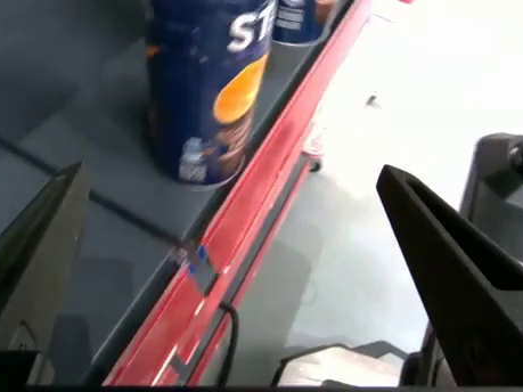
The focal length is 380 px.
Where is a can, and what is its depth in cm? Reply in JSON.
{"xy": [210, 17], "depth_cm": 16.6}
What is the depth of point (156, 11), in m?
0.179
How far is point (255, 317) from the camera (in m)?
1.118
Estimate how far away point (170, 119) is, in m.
0.219
